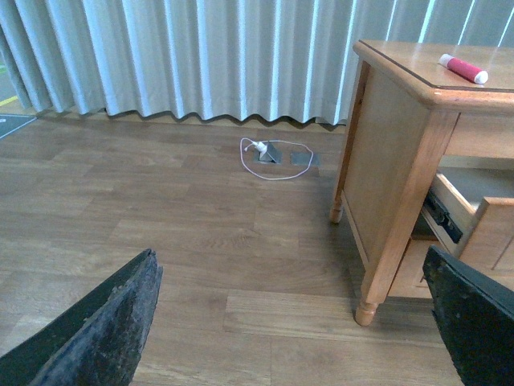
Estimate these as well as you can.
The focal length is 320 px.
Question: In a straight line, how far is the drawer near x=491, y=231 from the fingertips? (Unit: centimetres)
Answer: Approx. 38.6 cm

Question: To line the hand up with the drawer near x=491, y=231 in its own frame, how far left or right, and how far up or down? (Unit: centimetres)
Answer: Right: 27.0 cm and down: 15.6 cm

